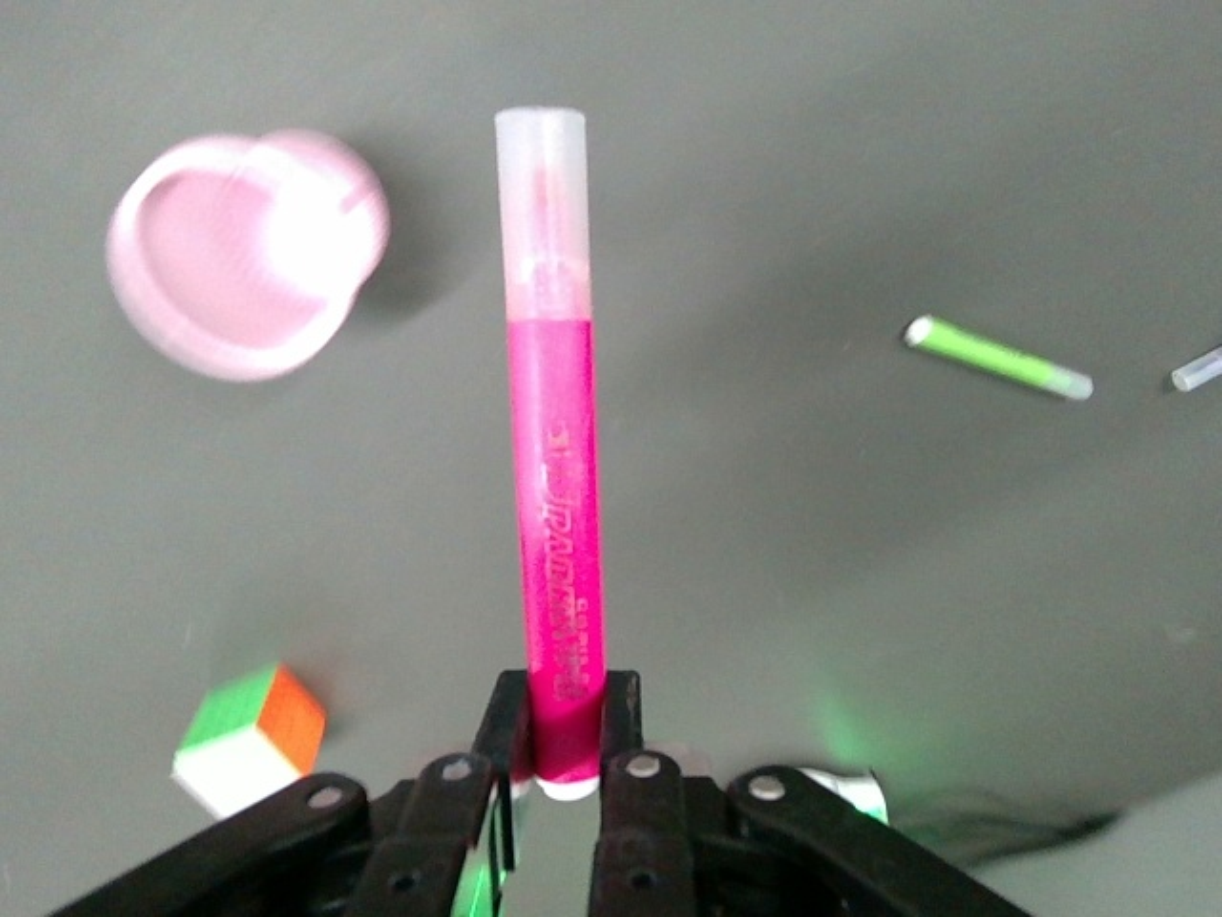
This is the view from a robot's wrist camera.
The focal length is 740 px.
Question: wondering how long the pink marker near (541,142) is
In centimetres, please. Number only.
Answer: 12.6

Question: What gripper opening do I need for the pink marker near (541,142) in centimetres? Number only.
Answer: 1.4

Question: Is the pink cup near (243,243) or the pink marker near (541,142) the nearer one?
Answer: pink marker

